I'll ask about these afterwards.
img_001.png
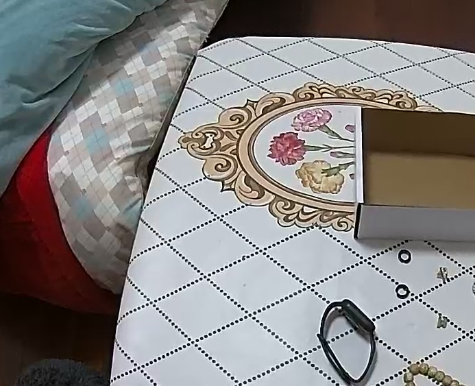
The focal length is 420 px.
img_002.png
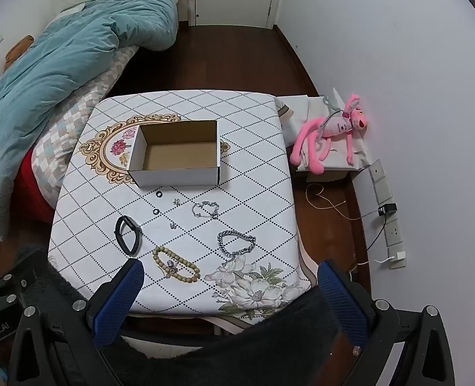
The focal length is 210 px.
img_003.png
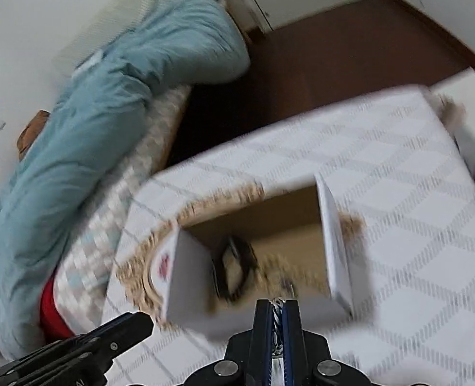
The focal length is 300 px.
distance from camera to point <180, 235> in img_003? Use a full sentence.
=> Relative to the camera, point <180, 235> in img_003 sits at a depth of 35.3 centimeters.
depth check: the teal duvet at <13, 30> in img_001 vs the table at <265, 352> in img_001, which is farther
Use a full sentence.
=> Looking at the teal duvet at <13, 30> in img_001 and the table at <265, 352> in img_001, the one further back is the teal duvet.
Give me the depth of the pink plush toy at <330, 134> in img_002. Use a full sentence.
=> From the look of it, the pink plush toy at <330, 134> in img_002 is 84.5 centimeters from the camera.
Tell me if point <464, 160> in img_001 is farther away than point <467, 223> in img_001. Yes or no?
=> Yes
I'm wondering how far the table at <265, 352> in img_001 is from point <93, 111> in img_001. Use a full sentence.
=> Measured point to point, point <93, 111> in img_001 and the table at <265, 352> in img_001 are 37.8 centimeters apart.
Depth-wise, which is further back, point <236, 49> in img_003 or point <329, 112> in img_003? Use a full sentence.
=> Of the two, point <236, 49> in img_003 and point <329, 112> in img_003, the farther is point <236, 49> in img_003.
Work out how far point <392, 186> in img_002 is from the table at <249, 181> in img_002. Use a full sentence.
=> The straight-line distance between point <392, 186> in img_002 and the table at <249, 181> in img_002 is 60.4 centimeters.
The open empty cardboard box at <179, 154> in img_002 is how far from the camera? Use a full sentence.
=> Looking through the camera, the open empty cardboard box at <179, 154> in img_002 is about 46.0 centimeters away.
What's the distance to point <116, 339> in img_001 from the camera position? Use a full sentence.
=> The range from the camera to point <116, 339> in img_001 is 41.3 centimeters.
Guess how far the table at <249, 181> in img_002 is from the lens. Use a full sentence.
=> In camera coordinates, the table at <249, 181> in img_002 has a depth of 45.2 centimeters.
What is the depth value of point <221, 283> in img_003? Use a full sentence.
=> The range from the camera to point <221, 283> in img_003 is 34.9 centimeters.
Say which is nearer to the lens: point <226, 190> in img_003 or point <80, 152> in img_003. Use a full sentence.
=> Of the two, point <226, 190> in img_003 and point <80, 152> in img_003, the one nearest the camera is point <226, 190> in img_003.
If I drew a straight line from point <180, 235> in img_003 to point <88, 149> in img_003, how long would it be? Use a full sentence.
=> The estimated distance from point <88, 149> in img_003 to point <180, 235> in img_003 is 40.6 centimeters.
